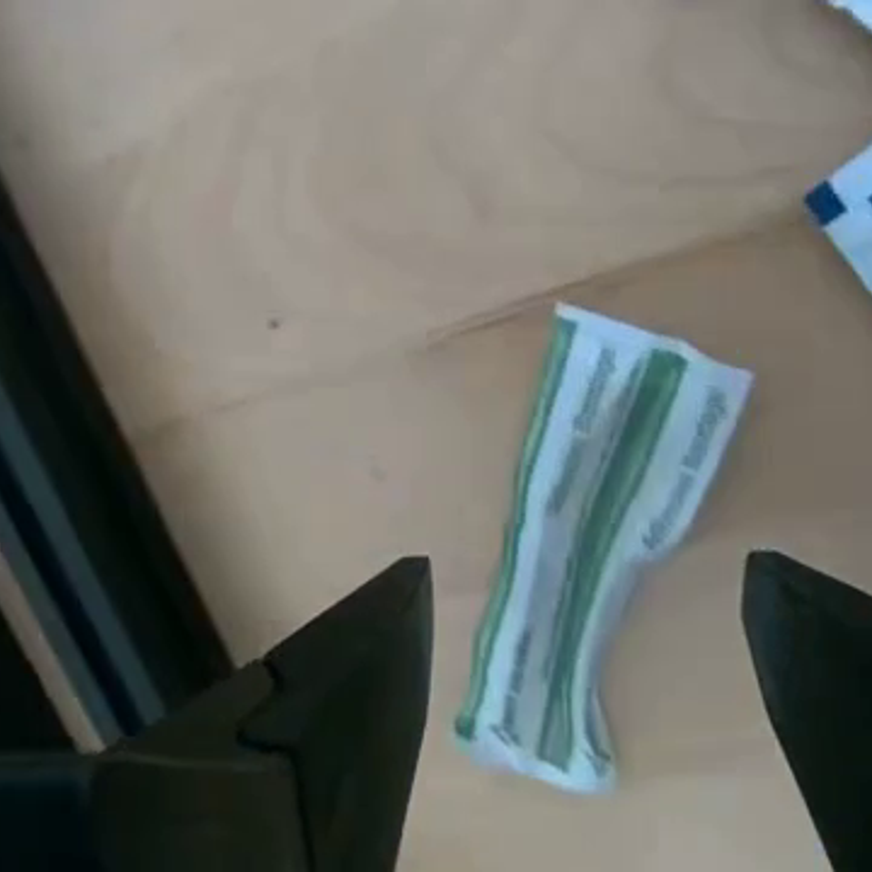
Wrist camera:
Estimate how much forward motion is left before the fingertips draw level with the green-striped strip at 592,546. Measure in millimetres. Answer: 24 mm
